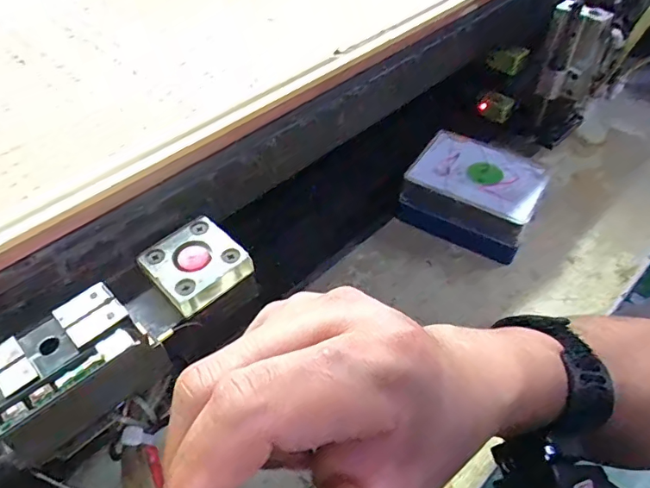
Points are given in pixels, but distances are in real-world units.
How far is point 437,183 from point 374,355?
297 millimetres

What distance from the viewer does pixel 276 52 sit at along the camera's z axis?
30.7 cm

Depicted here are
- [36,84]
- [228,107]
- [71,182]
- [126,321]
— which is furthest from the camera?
[36,84]

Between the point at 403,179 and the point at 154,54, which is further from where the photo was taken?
the point at 403,179

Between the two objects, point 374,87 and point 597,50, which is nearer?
point 374,87

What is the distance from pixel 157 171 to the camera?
237mm

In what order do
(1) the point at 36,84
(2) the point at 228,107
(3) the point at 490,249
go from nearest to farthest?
(2) the point at 228,107
(1) the point at 36,84
(3) the point at 490,249

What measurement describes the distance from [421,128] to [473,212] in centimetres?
9.8

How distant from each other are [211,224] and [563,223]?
0.330 metres

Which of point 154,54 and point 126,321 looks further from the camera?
point 154,54

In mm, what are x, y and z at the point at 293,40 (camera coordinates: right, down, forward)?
(-21, -133, 318)

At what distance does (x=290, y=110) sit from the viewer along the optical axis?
0.278m

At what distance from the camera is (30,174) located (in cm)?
23.3

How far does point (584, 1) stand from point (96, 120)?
14.84 inches

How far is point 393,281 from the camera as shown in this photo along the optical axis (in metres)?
0.404

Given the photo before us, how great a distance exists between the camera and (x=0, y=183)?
229 millimetres

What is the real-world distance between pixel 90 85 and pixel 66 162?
0.248ft

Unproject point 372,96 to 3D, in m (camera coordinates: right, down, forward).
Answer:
(0.031, -0.097, 0.320)

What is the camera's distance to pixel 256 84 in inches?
11.12

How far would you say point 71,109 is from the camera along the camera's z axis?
0.272 m

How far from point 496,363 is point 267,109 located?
0.573 feet

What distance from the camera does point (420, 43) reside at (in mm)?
331

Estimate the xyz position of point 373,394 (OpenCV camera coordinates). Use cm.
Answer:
(1.3, 4.0, 13.1)
